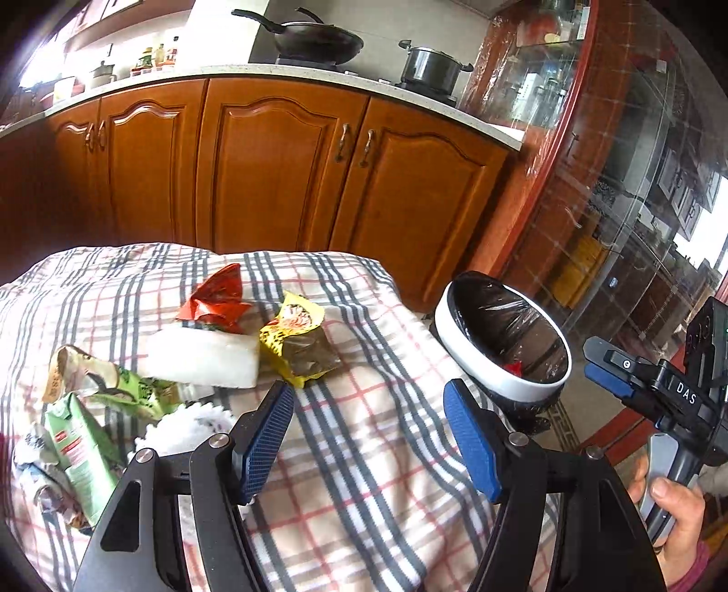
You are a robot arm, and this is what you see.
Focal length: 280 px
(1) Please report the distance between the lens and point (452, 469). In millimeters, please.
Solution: 180 mm
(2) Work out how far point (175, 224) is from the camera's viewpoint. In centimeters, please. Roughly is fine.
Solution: 74 cm
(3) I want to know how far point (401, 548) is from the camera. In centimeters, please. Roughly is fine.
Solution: 13 cm
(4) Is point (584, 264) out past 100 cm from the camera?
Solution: no
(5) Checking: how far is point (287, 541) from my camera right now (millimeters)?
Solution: 119 mm
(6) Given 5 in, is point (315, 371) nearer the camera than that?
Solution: no
